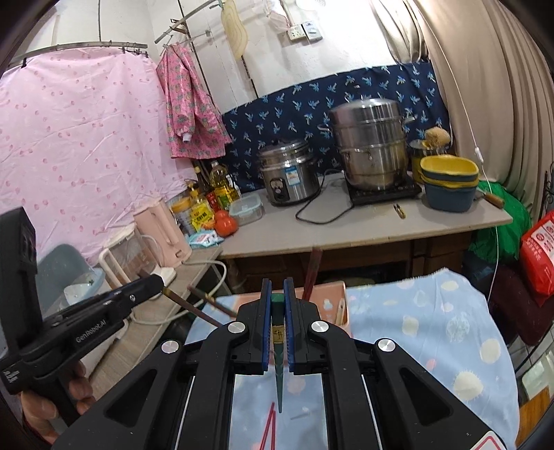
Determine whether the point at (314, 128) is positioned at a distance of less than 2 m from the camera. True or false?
True.

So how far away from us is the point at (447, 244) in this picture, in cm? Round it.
62 cm.

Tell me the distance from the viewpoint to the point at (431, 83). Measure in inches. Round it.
25 in.

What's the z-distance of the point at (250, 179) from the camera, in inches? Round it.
51 in.

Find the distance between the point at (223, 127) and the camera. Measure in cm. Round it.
105 cm.

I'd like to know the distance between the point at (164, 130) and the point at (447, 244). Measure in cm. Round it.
143 cm.

